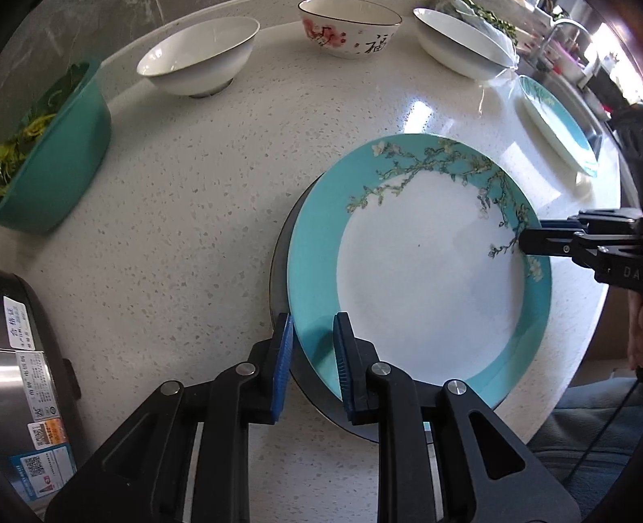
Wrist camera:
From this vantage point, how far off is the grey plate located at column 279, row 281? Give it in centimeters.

13.9 cm

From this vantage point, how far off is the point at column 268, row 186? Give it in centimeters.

15.3 cm

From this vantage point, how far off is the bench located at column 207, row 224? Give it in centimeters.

14.3 cm

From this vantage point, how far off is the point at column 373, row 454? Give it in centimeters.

11.8 cm

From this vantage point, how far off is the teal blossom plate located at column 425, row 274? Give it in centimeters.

14.0 cm

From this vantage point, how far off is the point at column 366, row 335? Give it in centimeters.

12.7 cm

